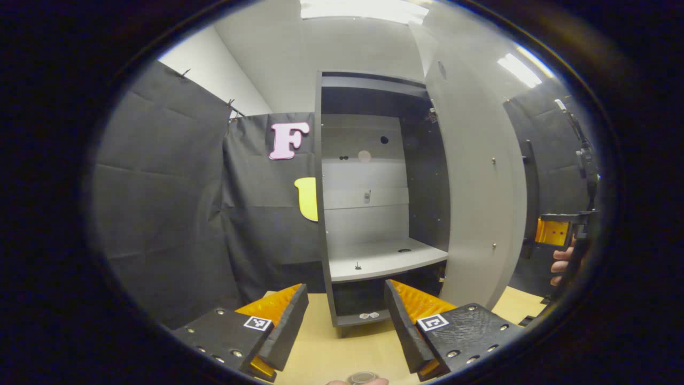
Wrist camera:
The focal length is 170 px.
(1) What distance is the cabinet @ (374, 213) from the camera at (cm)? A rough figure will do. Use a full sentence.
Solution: From the lens, the cabinet @ (374, 213) is about 78 cm away.
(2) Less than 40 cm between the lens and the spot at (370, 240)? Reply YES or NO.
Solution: NO.
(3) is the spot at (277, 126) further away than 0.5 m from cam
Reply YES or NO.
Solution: YES.
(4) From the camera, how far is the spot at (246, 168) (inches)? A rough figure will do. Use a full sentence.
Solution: The spot at (246, 168) sits 43 in from the camera.
